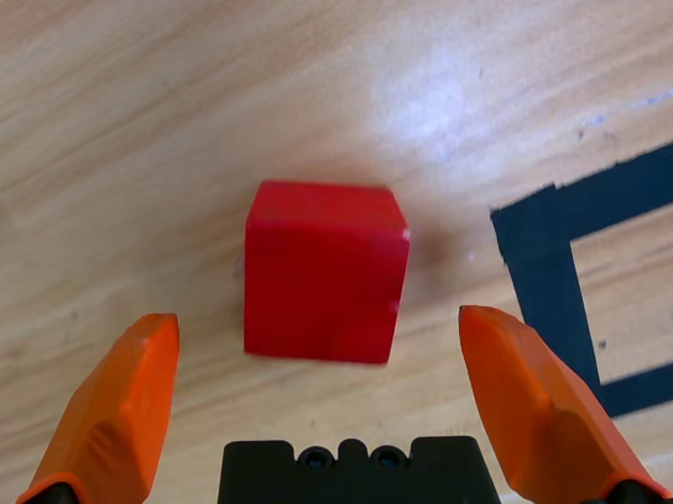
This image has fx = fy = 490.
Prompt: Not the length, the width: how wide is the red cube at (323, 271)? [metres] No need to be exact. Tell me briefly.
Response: roughly 0.04 meters

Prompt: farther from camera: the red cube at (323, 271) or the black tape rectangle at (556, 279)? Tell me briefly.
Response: The black tape rectangle, it's more distant.

